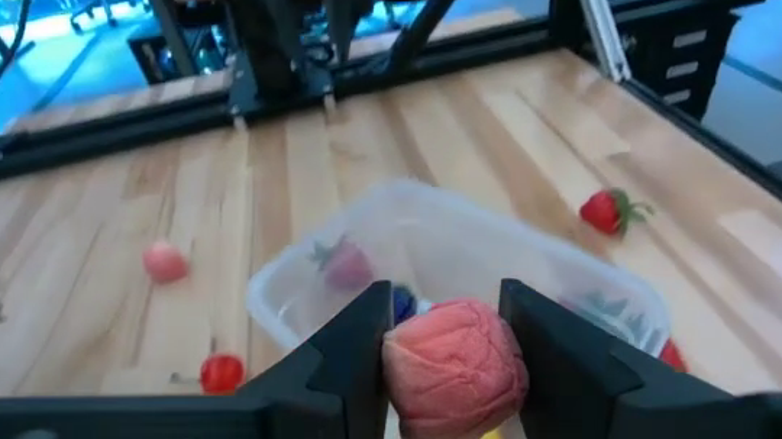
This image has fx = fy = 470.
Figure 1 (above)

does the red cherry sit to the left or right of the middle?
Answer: Left.
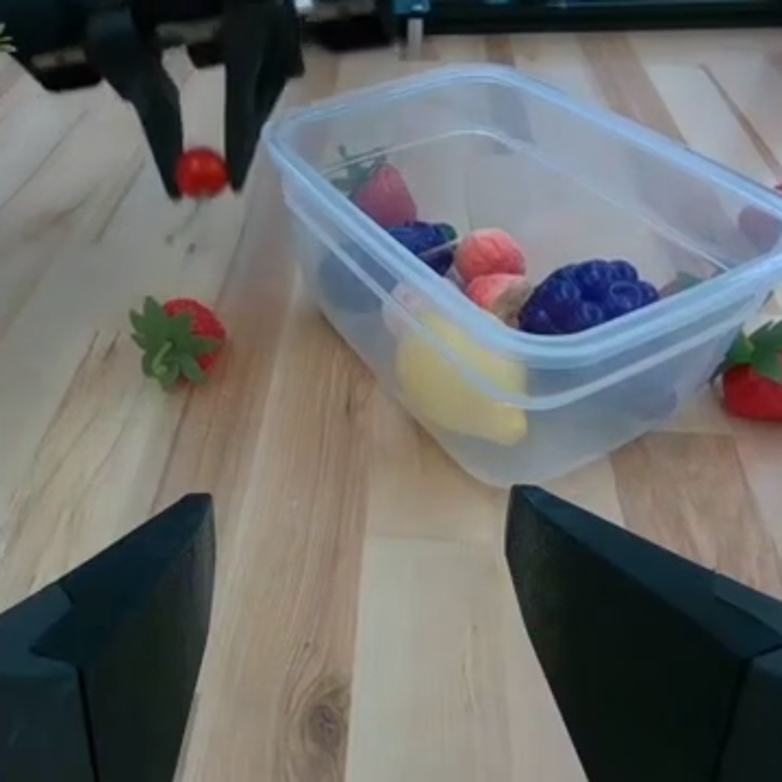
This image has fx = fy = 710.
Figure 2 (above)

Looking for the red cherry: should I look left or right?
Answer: Left.
